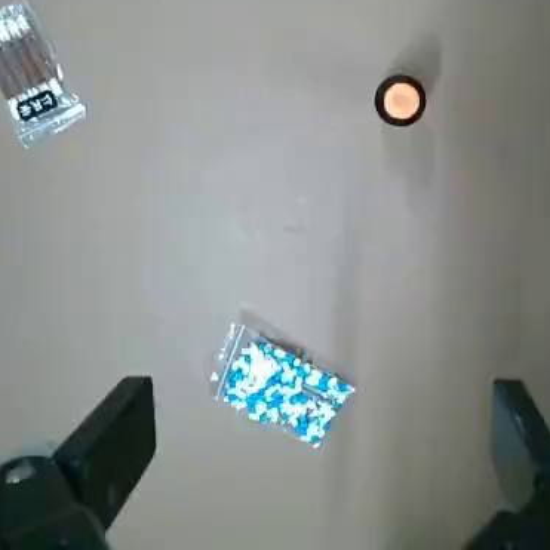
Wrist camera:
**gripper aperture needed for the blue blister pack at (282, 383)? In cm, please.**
About 10.0 centimeters

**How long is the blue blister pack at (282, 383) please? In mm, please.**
About 142 millimeters

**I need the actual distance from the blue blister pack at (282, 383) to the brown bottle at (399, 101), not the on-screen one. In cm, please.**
About 33.0 centimeters

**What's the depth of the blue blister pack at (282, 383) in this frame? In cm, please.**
About 61.3 centimeters

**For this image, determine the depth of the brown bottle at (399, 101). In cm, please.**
About 47.4 centimeters

